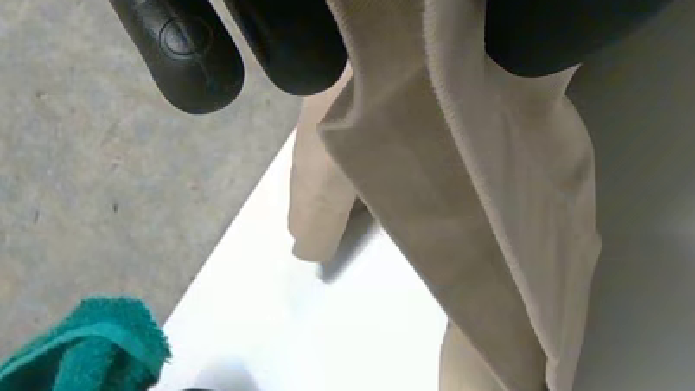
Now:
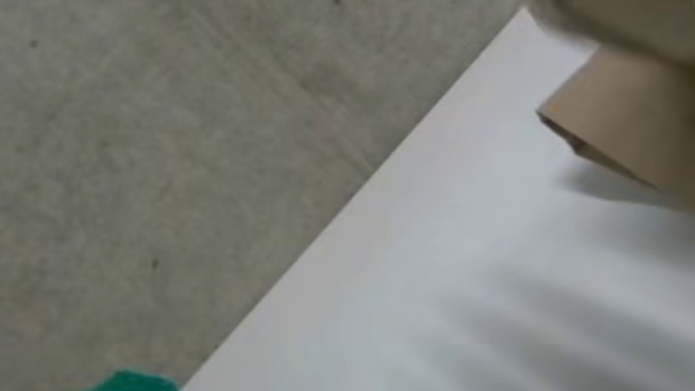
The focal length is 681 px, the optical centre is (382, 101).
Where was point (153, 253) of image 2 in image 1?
[111, 196]
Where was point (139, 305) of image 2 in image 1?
[106, 249]
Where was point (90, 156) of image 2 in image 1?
[27, 108]
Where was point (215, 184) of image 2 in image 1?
[162, 118]
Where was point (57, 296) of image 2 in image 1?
[20, 253]
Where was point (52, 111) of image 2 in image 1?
out of view
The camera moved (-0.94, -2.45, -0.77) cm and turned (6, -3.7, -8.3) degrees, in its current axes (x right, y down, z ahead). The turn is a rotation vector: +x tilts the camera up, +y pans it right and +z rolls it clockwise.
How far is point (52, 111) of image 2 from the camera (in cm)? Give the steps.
Same point in image 1: out of view, so can't triangulate
Depth ~ 60.9 cm
